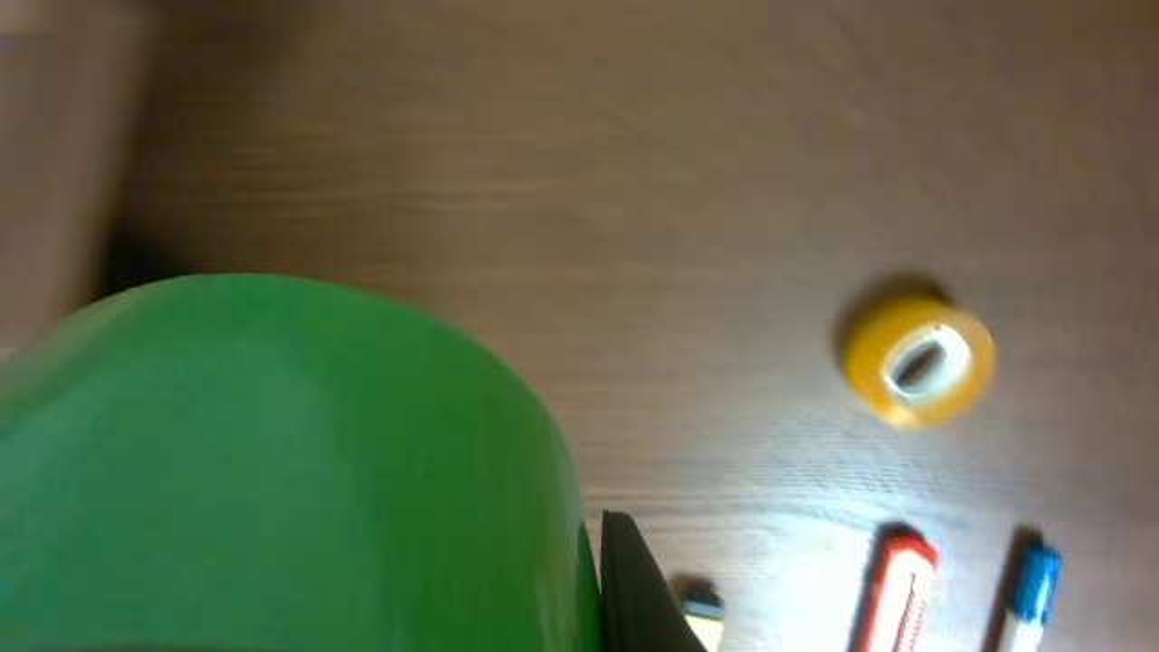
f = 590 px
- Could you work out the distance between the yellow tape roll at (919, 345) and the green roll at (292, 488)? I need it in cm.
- 27.1 cm
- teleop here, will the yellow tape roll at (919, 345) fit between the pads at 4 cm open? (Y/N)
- N
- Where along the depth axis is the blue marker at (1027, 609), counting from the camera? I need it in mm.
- 292 mm
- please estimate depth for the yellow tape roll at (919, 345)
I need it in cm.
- 26.0 cm
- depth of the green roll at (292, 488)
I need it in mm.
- 59 mm
